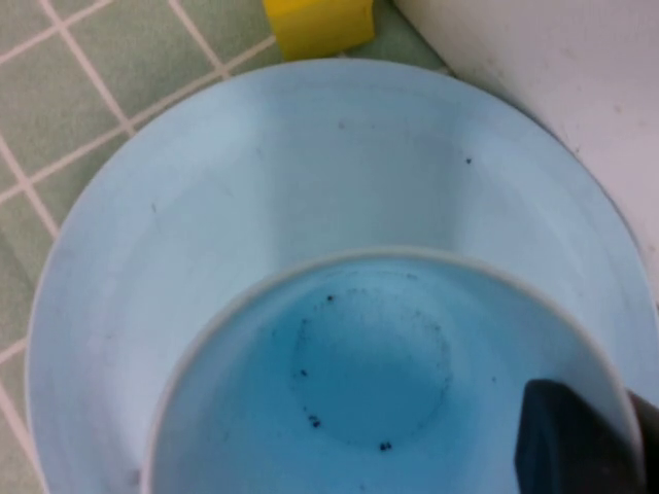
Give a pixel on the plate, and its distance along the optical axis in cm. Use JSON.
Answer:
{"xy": [205, 205], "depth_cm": 22.3}

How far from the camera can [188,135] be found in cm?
21.9

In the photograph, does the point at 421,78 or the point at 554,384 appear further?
the point at 421,78

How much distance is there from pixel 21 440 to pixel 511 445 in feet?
0.535

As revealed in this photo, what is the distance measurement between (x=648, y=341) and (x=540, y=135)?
0.076 m

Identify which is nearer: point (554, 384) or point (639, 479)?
point (639, 479)

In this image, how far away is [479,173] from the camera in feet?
0.724

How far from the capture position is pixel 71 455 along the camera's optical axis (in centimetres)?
19.4

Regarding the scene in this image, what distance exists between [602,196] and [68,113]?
0.660 ft

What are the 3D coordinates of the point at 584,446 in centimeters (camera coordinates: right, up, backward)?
(3.7, -2.7, -8.9)

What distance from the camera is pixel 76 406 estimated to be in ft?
0.655

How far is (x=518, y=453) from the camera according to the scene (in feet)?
0.383

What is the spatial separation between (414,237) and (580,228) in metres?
0.055

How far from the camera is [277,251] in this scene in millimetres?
221

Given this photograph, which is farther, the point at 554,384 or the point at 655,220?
the point at 655,220

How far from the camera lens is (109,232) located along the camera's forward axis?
214 mm

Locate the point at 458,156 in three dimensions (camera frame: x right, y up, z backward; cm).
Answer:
(4.9, 3.5, -22.2)

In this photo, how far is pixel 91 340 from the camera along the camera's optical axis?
0.680 feet
